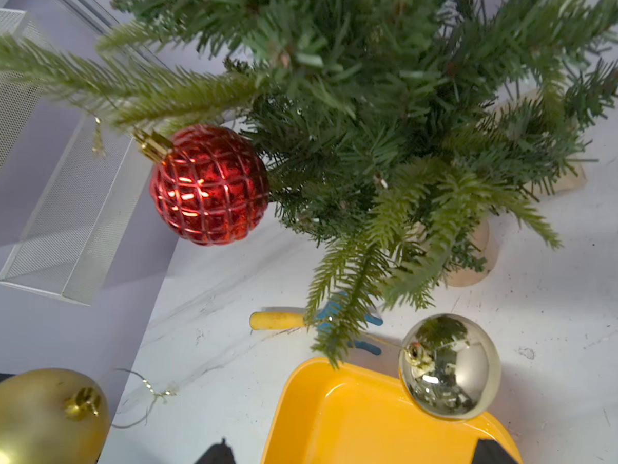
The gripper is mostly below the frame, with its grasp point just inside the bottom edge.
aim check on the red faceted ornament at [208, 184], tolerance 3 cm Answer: no
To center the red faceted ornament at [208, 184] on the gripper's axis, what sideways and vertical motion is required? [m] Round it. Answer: left by 0.07 m / up by 0.05 m
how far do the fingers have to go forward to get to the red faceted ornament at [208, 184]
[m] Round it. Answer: approx. 0.10 m
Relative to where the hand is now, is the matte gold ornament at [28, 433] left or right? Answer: left
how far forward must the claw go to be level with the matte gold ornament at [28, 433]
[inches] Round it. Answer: approx. 2 in
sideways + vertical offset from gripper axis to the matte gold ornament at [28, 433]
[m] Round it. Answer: left by 0.15 m / down by 0.05 m
